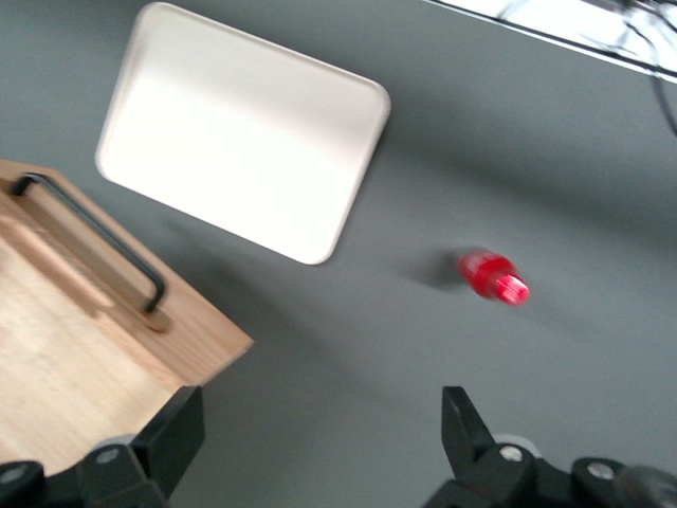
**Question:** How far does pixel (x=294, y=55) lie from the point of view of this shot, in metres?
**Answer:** 0.576 metres.

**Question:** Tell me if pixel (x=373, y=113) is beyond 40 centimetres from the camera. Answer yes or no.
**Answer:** Yes.

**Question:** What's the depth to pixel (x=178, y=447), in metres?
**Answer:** 0.123 metres.

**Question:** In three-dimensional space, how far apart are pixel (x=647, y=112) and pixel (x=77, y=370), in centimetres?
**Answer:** 75.8 centimetres.

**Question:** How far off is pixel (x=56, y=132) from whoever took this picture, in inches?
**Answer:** 24.8 inches.

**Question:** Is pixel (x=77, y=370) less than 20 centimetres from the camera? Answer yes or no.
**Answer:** No.

